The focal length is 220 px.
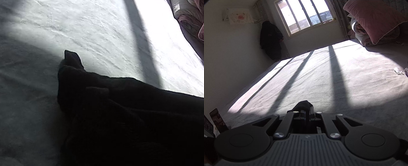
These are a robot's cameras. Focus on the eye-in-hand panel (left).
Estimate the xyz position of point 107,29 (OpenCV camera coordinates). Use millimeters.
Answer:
(11, -101, 409)

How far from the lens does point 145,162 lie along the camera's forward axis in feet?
0.50

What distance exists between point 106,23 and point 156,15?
0.38 m

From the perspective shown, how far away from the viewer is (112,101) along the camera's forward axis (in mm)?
162

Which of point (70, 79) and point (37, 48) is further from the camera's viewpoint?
point (37, 48)

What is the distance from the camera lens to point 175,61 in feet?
1.82

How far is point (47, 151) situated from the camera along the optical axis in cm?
18.2

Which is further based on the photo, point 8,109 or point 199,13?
point 199,13

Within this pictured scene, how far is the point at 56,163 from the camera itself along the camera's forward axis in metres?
0.18

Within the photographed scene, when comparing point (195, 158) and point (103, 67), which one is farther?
point (103, 67)

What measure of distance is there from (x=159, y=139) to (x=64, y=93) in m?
0.10

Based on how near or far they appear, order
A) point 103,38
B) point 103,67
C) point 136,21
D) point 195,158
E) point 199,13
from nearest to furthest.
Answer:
point 195,158, point 103,67, point 103,38, point 136,21, point 199,13

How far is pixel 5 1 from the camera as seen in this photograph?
277mm

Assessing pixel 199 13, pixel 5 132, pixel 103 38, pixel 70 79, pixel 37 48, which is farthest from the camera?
pixel 199 13

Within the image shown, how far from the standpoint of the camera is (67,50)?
0.942 ft

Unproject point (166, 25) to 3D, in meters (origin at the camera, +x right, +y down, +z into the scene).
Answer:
(0.226, -0.211, 0.741)

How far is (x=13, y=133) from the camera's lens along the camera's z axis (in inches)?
6.79

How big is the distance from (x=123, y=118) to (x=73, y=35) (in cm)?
20.3

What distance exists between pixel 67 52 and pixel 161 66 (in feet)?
0.85

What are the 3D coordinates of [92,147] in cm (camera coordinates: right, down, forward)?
(-0.8, 5.0, 16.5)

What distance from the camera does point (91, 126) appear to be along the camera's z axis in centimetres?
16.3

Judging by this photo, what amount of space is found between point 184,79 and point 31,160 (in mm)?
439

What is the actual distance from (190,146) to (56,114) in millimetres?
130
